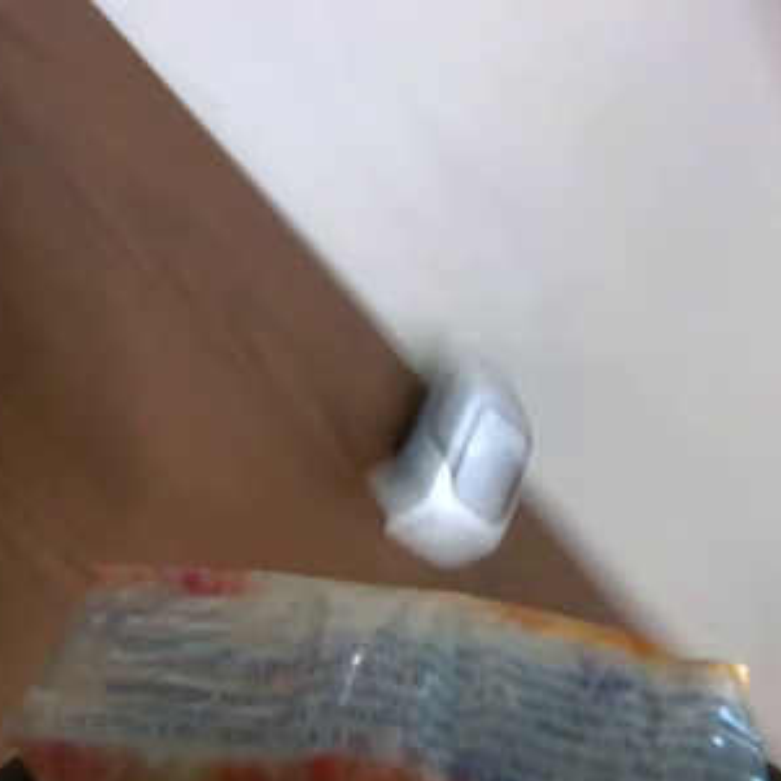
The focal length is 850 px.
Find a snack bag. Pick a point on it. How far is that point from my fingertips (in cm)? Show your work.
Where the fingertips would meet: pixel (374, 766), depth ≈ 9.5 cm
Snack bag: pixel (338, 756), depth ≈ 6.5 cm
Forward = object depth - fingertip depth = 6.5 - 9.5 = -3.0 cm
Right of the fingertips ≈ -0.2 cm
Down from the fingertips ≈ -1.1 cm
Distance = √(forward² + right² + down²) = √((-3.0)² + (-0.2)² + (-1.1)²) = 3.2 cm
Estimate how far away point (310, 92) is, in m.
0.575
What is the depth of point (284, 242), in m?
0.653
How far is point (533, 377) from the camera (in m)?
0.701
